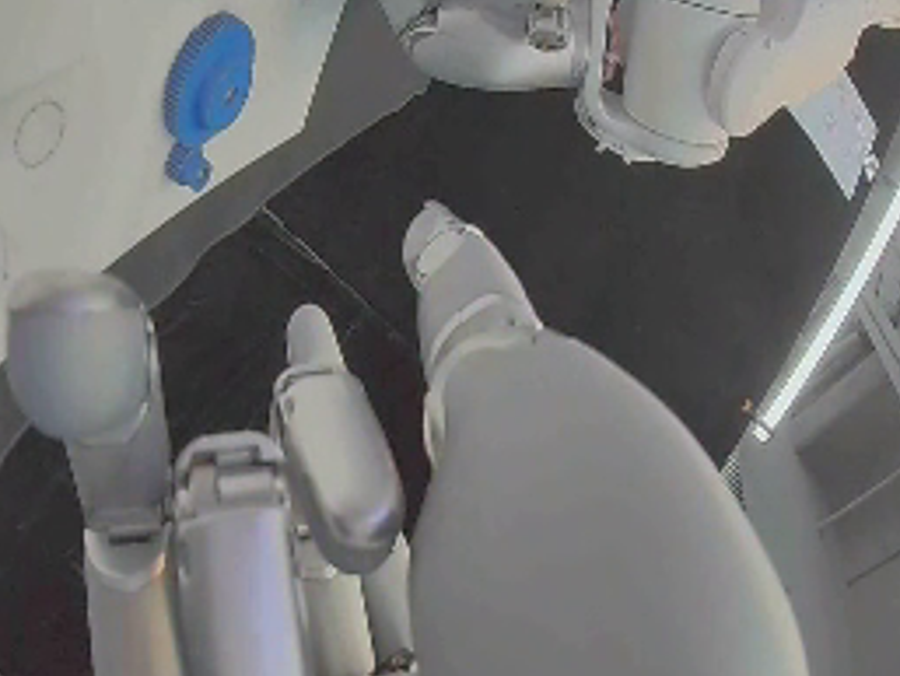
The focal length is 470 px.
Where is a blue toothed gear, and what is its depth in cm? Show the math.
Location: (208, 89)
Opposite edges: (168, 170), (240, 18)
Apparent span = sqrt((240 - 168)^2 + (170 - 18)^2) = 168 px
True span: about 7.6 cm
Distance = focal length * true span / apparent span = 470 * 7.6 / 168 = 21.3 cm
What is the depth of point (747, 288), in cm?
100.0
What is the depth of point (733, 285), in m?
1.00
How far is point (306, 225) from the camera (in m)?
0.98
